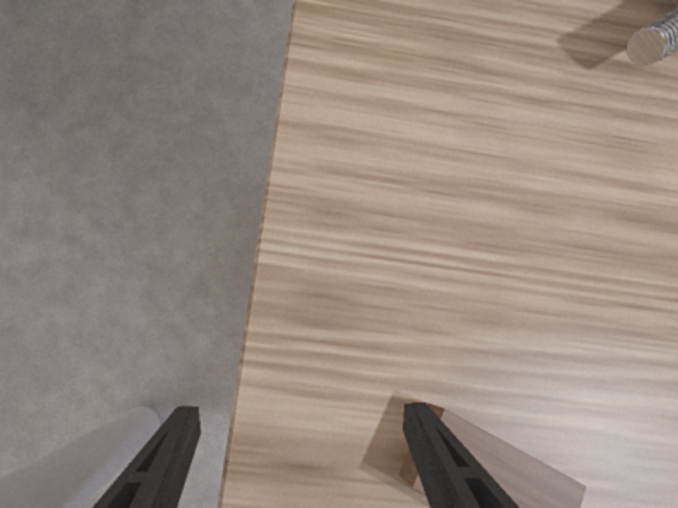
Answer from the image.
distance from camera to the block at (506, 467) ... 180 mm.
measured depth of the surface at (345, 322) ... 197 mm.
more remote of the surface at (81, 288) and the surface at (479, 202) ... The surface at (81, 288).
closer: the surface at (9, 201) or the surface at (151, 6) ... The surface at (9, 201).
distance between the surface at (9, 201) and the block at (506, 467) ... 1251 mm.
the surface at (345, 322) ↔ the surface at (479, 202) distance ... 96 mm.
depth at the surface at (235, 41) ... 1219 mm.
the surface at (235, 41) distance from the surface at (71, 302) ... 875 mm.
